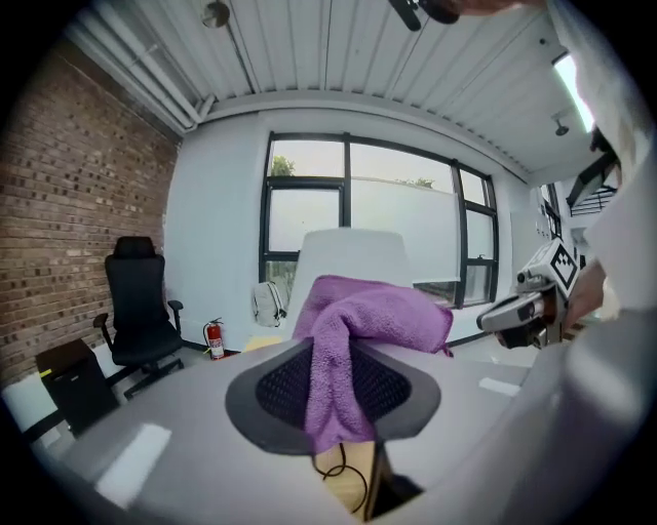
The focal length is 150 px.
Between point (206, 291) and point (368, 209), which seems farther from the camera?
point (368, 209)

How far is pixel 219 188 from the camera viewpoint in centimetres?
128.9

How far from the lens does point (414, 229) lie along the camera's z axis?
1757mm

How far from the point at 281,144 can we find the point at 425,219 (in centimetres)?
206.5

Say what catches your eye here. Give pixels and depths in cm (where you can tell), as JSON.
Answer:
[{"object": "shade", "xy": [402, 220], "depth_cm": 174.3}, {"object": "cloth", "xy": [359, 319]}, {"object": "black cord", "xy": [343, 467]}]

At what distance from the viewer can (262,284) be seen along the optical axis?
1418 millimetres

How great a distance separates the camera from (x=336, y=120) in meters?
1.401

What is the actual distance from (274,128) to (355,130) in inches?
39.26

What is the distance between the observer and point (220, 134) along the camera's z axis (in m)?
1.256

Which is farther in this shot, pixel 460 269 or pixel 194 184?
pixel 460 269

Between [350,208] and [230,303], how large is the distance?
1.570 m

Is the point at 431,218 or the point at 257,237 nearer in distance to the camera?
the point at 257,237

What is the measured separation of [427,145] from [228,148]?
2.468m

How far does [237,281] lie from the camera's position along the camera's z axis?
1325 mm

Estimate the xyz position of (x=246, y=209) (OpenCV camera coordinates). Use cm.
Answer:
(-76.3, -48.8, 131.9)

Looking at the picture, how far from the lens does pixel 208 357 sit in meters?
1.223

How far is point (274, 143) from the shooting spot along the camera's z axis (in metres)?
1.609

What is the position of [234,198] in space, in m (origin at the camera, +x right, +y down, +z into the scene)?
(-0.905, -0.612, 1.306)
